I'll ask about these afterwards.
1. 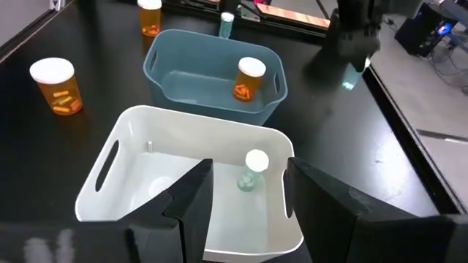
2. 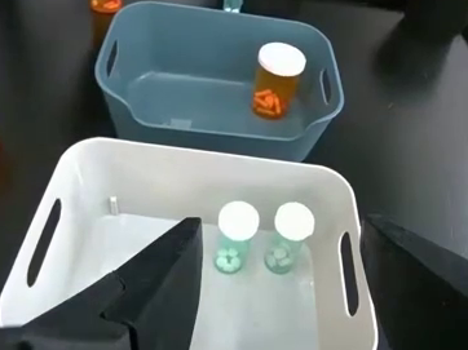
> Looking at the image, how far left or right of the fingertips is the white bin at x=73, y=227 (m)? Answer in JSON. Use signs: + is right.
{"right_m": -0.133}
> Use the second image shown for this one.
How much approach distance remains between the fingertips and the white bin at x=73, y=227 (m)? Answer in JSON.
{"result_m": 0.158}
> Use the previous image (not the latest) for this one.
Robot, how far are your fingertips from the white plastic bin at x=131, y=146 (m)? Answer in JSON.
{"result_m": 0.219}
